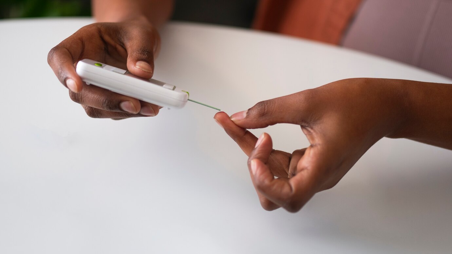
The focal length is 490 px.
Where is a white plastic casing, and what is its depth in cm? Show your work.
Pixel: (131, 84)
Edge pixels: (77, 67), (185, 101)
Apparent span = √((185 - 77)² + (101 - 67)²) = 113 px
Physical span ≈ 9.0 cm
Depth = focal length × physical span / apparent span = 490 × 9.0 / 113 = 39.0 cm
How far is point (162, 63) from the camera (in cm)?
54.9
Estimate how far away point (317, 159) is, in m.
0.372
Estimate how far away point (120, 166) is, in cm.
43.7
